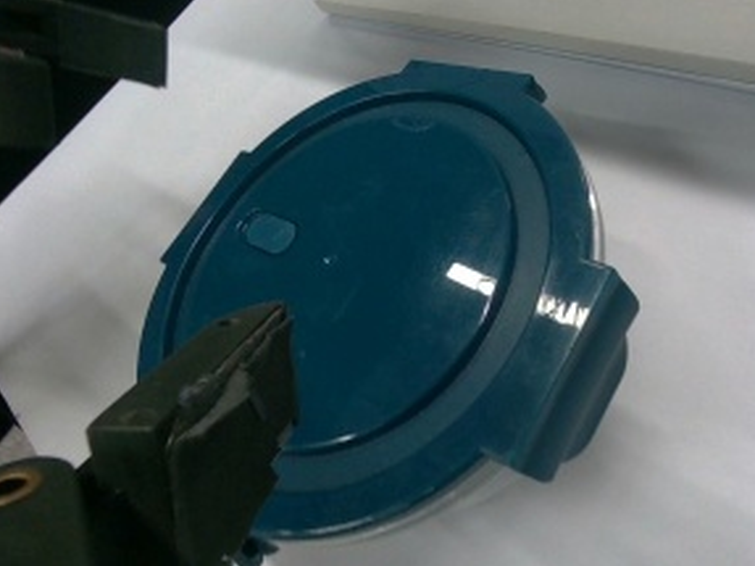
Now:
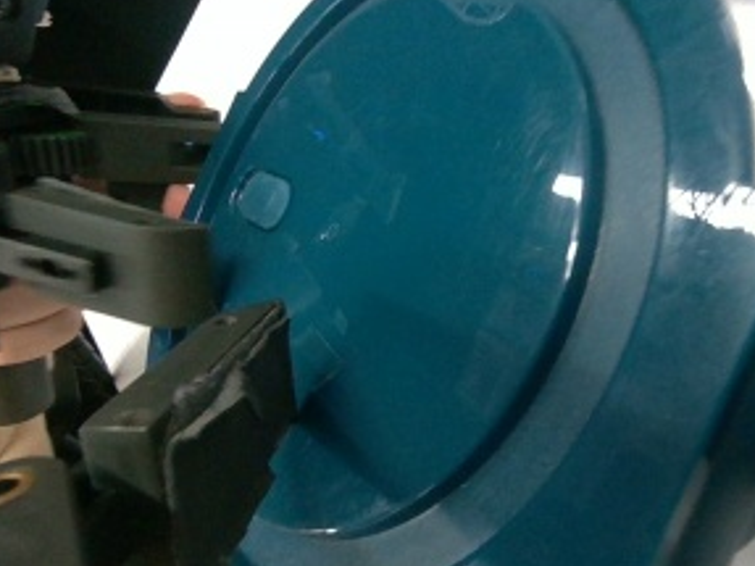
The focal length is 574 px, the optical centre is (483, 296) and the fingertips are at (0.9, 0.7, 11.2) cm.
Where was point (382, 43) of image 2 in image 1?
[371, 143]
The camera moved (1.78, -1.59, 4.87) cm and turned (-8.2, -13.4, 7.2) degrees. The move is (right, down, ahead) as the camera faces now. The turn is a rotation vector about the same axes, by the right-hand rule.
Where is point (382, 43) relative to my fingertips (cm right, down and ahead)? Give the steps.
Same point in image 1: (371, 143)
Lens distortion: small
With the camera's turn undone = (371, 143) rotated by (8.2, 13.4, -7.2) degrees = (480, 63)
Disparity in x = 480 - 382 = 98 px
Pixels from centre = 480 - 483 = -3 px
Depth = (focal length * move right - pixels from centre * move ahead) / disparity = (574 * 1.78 - (-3) * 4.87) / 98 = (1021.72 - (-14.61)) / 98 = 1036.33 / 98 = 10.6 cm
Right of the camera = (x - centre x) * depth / focal length = (382 - 483) * 10.6 / 574 = -1.9 cm
Down from the camera = (y - centre y) * depth / focal length = (43 - 296) * 10.6 / 574 = -4.7 cm
From the fingertips = (right, down, depth) - fingertips = (-1.9, -4.7, 10.6) - (0.9, 0.7, 11.2) = (-2.8, -5.4, -0.6) cm
If I closed now, would that point be between the fingertips? no
